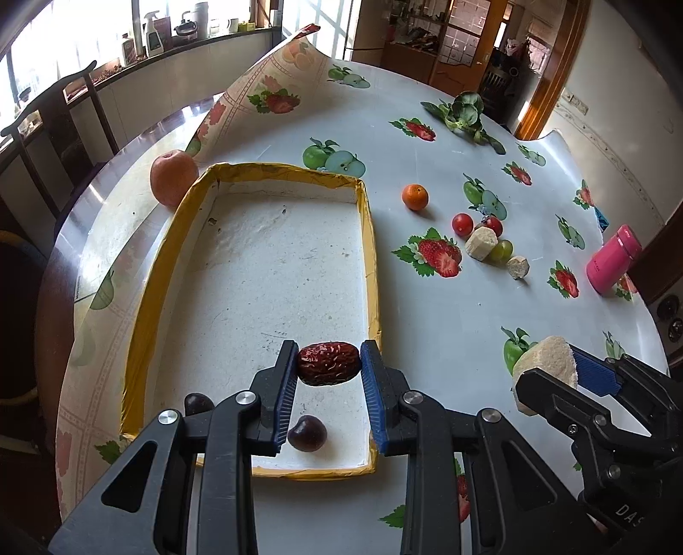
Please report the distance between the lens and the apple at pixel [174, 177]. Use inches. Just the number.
10.4
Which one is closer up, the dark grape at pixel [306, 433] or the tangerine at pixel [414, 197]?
dark grape
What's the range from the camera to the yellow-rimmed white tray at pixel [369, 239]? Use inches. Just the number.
9.7
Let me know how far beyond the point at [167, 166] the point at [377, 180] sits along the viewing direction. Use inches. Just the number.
3.7
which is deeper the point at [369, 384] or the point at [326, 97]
point at [326, 97]
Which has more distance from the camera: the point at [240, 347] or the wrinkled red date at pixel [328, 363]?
point at [240, 347]
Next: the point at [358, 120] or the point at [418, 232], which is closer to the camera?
point at [418, 232]
